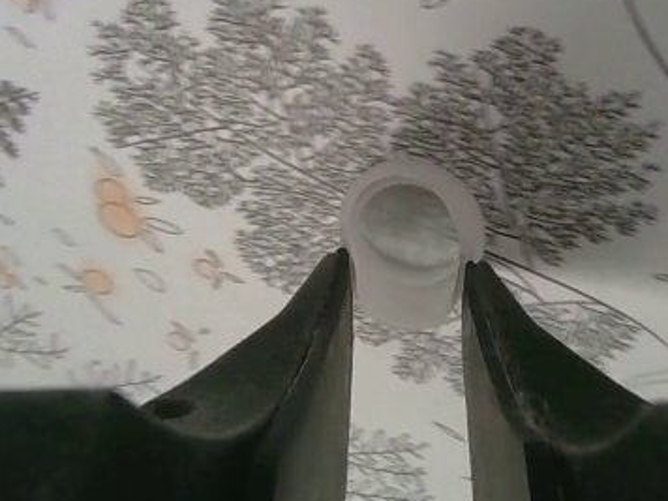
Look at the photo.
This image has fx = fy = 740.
From the end effector fingertips to the whitish bottle cap located at [411, 229] it is 0.011 metres.
